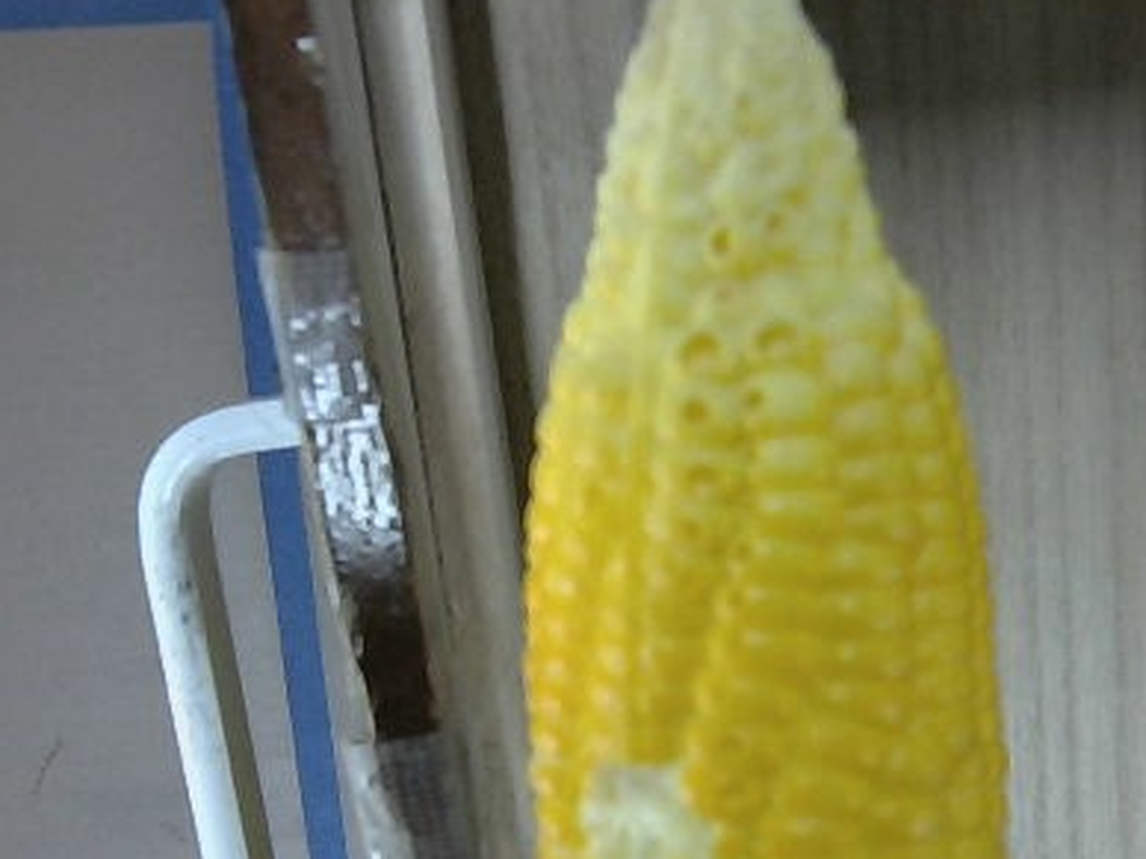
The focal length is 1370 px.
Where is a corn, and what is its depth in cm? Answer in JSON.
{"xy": [760, 712], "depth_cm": 10.9}
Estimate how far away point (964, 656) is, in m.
0.11
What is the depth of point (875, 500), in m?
0.11
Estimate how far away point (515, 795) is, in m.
0.21
